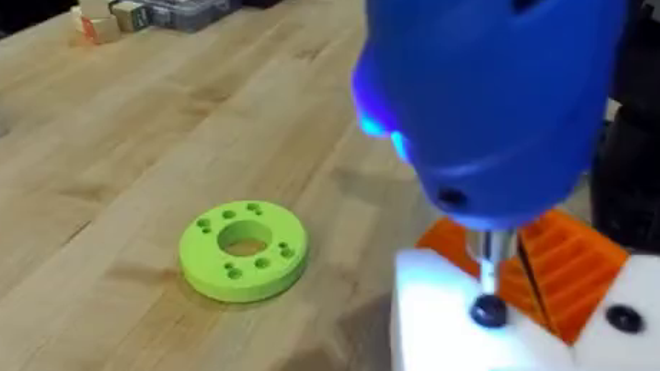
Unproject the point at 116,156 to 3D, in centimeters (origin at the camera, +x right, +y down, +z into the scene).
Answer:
(-18.9, -2.6, 48.4)

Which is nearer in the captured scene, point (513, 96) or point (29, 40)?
point (513, 96)

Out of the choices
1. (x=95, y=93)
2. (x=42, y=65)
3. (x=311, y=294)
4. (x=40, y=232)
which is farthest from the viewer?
(x=42, y=65)

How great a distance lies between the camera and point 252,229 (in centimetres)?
39.3

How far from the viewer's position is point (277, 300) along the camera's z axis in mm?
356

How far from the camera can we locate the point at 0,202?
43.0 cm

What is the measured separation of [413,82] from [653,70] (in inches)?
15.51

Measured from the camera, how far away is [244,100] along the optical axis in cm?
57.4

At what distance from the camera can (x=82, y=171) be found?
46.5cm

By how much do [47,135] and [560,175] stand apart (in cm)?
51.7

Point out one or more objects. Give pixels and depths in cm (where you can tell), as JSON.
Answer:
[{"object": "green disc", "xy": [244, 251], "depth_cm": 38.7}, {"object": "dark screw", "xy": [491, 310]}, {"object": "white holder", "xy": [537, 351]}]

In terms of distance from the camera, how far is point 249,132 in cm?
52.4

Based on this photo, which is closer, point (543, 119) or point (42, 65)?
point (543, 119)

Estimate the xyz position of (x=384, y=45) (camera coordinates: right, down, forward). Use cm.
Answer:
(0.9, -2.2, 8.3)

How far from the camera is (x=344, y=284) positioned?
14.52 inches

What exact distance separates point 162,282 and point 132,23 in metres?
0.45

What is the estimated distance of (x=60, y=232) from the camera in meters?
0.41

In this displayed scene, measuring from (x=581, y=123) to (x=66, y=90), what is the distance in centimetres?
59.3
